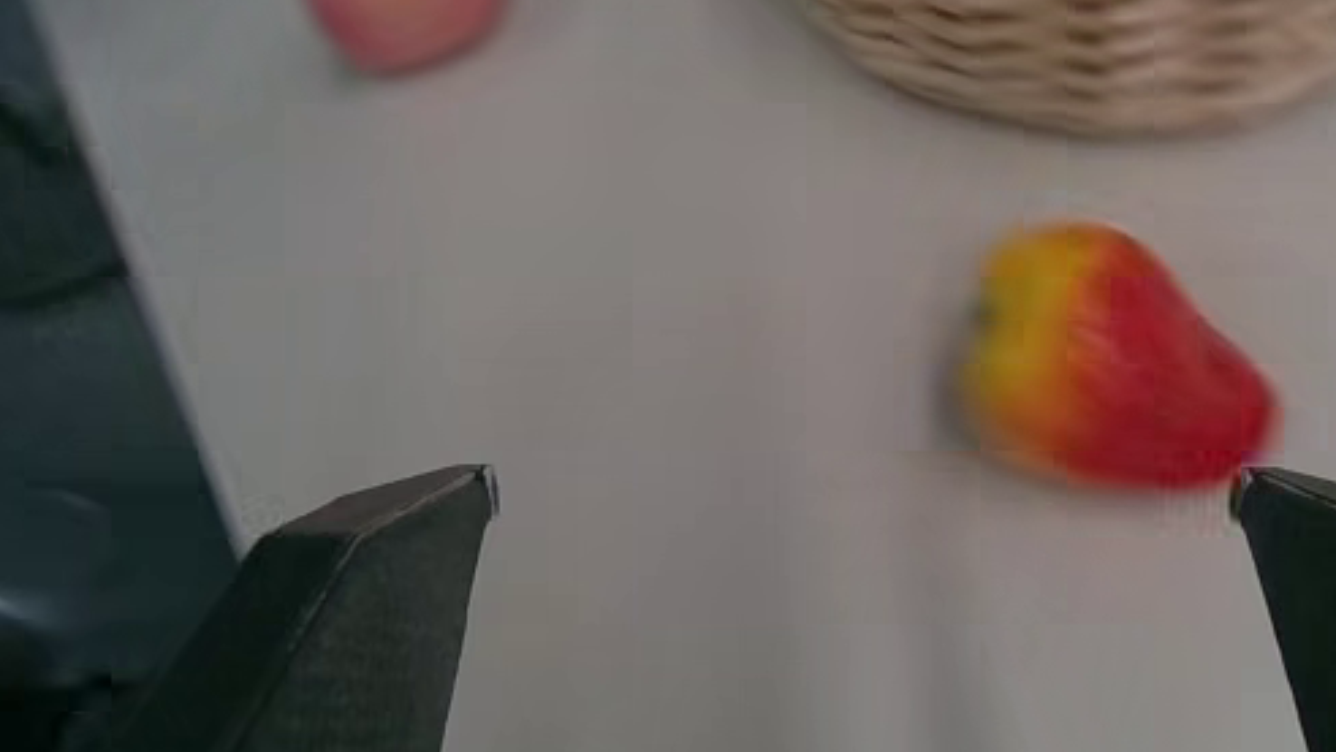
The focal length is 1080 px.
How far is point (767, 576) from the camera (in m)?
0.229
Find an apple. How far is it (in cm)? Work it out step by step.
Position in the image: (1109, 359)
Edges: (971, 328), (1276, 397)
Apparent span = √((1276 − 971)² + (397 − 328)²) = 313 px
Real span ≈ 6.1 cm
Depth = focal length × real span ÷ apparent span = 1080 × 6.1 ÷ 313 = 21.0 cm
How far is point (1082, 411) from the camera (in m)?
0.200
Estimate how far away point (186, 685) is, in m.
0.062
